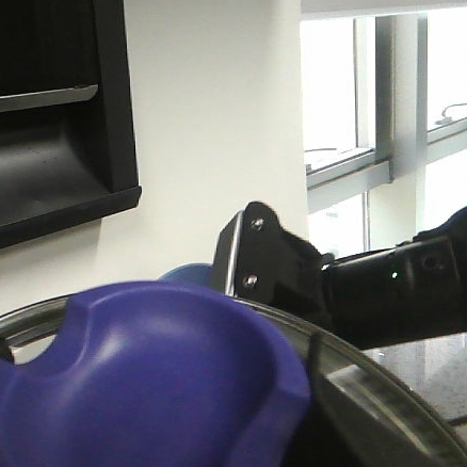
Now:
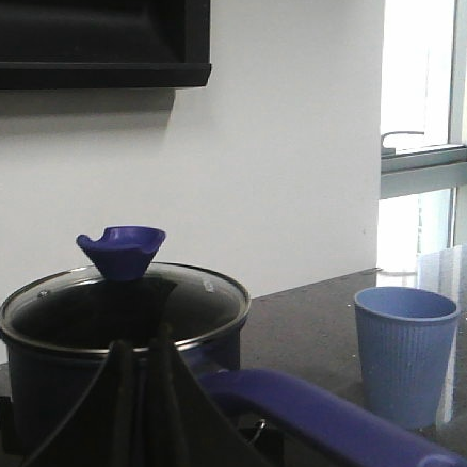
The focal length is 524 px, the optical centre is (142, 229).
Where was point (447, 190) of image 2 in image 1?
[360, 195]
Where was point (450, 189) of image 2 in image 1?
[362, 193]
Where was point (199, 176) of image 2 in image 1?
hidden
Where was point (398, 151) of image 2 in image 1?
[313, 167]
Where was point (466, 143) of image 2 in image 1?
[373, 146]
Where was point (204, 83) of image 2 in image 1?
[135, 205]
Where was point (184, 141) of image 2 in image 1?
[119, 251]
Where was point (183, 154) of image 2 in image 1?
[120, 265]
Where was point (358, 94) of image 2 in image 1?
[283, 163]
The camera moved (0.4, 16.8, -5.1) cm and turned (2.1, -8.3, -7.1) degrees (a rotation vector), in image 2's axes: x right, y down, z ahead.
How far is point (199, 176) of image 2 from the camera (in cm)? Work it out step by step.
Match in image 1: hidden, so can't triangulate
Depth ≈ 70.4 cm
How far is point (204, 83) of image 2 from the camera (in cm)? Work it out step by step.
Match in image 1: (135, 205)
Lens distortion: small
Without the rotation = (135, 205) rotated by (-2.1, 8.3, 7.1) degrees = (213, 228)
Disparity in y = 228 − 83 = 145 px
Pixels from centre = 228 − 229 = -1 px
Depth = (focal length × move down − pixels from centre × move ahead) / disparity = (524 × 16.8 − (-1) × (-5.1)) / 145 = (8803.2 − 5.1) / 145 = 8798.1 / 145 = 60.7 cm
